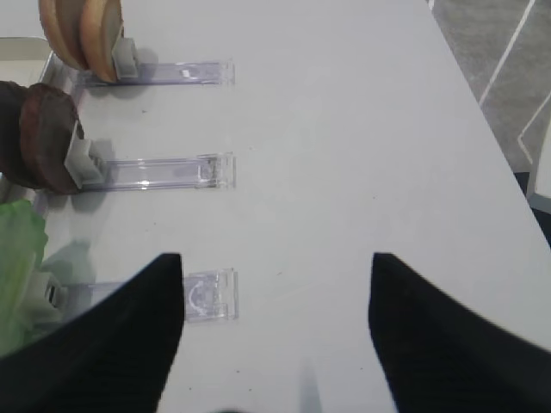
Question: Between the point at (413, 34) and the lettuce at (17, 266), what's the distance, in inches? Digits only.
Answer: 19.1

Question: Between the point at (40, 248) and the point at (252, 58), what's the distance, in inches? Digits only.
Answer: 12.0

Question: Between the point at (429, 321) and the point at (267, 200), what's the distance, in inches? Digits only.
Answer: 11.1

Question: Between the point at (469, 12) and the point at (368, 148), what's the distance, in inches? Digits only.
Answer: 77.3

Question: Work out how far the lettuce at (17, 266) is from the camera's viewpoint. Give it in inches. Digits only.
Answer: 9.6

